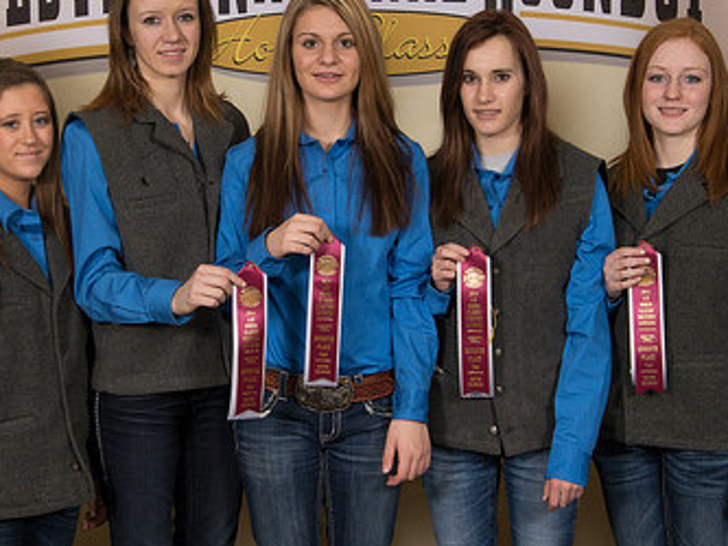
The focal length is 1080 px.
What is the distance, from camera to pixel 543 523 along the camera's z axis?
196 centimetres

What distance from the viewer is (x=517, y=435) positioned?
193 cm

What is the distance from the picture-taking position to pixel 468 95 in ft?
6.45

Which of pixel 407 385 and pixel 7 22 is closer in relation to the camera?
pixel 407 385

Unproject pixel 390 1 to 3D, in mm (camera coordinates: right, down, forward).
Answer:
(64, -667, 2645)

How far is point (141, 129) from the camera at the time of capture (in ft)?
6.45

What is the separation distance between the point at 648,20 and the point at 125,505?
67.3 inches

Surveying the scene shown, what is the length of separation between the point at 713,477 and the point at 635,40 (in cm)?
122

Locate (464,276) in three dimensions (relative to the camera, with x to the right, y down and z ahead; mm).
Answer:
(172, 6, 1853)

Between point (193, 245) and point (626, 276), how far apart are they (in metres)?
0.77

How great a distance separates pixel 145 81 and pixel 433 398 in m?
0.80

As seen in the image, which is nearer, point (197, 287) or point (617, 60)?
point (197, 287)

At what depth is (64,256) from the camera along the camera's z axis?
75.8 inches

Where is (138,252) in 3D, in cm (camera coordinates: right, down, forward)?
(-40, -4, 194)

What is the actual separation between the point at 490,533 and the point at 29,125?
1114 mm

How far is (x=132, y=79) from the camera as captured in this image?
2000 millimetres

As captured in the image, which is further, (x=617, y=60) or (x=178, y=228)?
(x=617, y=60)

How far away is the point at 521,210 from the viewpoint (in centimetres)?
194

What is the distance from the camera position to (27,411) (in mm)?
1847

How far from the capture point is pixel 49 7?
2.66 m

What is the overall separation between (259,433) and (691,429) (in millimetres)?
763
